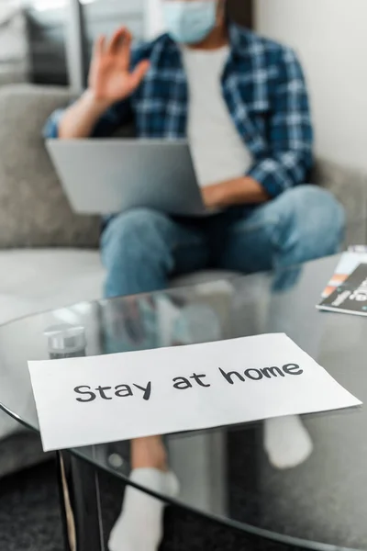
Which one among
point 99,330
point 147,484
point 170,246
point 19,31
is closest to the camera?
point 147,484

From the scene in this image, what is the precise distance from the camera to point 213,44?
1608mm

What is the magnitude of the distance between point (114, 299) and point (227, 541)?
416 mm

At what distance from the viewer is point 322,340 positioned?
76 cm

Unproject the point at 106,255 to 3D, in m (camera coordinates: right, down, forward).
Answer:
(-0.14, -0.04, 1.22)

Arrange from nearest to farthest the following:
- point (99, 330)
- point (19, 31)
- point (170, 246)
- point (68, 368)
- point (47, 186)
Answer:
point (68, 368)
point (99, 330)
point (170, 246)
point (47, 186)
point (19, 31)

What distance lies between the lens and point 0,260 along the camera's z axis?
4.83 ft

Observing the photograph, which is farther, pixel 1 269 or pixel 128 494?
pixel 1 269

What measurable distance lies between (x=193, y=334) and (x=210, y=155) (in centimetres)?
84

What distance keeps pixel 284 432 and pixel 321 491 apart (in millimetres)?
77

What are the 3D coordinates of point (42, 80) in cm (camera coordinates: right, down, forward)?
(-49, -68, 232)

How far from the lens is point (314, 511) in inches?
18.4

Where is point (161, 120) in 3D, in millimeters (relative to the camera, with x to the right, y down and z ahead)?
(-51, -363, 1567)

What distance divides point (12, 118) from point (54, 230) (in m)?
0.28

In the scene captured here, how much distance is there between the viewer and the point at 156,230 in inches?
50.2

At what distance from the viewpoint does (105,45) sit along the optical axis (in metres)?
1.39

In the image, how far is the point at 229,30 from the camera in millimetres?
1608

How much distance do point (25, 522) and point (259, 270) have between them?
0.69m

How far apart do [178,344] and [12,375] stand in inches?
7.2

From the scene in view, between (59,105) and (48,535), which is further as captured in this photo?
(59,105)

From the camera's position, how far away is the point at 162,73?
5.15 ft

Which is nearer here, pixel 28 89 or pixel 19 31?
pixel 28 89

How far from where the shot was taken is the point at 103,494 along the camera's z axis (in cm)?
87
